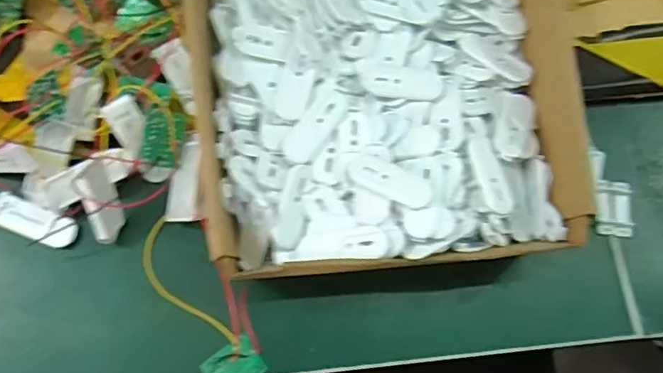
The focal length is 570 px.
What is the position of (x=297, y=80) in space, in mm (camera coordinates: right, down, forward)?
(-20, -62, 333)

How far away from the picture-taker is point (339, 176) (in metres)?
0.328

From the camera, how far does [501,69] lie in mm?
357

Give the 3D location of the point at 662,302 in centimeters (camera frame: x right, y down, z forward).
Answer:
(20.5, 7.2, 36.0)

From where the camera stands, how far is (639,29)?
1.326 feet

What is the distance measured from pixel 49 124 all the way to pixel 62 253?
0.082 metres

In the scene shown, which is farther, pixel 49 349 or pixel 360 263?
pixel 49 349

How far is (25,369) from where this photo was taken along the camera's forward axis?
1.109ft

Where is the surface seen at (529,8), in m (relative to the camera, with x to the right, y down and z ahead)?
(0.121, -0.109, 0.356)

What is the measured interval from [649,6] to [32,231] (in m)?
0.443

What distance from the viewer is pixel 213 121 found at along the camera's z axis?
1.054 ft

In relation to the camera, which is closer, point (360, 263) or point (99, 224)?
point (360, 263)

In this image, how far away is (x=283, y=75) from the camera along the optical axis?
0.333 meters

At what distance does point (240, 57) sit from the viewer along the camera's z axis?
0.331 metres

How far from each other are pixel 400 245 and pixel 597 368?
2.915ft

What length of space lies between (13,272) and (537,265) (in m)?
0.330

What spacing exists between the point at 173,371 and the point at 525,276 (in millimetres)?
227

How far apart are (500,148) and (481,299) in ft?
0.308

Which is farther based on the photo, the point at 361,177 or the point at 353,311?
the point at 353,311

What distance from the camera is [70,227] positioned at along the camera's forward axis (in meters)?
0.358

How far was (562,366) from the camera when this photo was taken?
1.037 metres
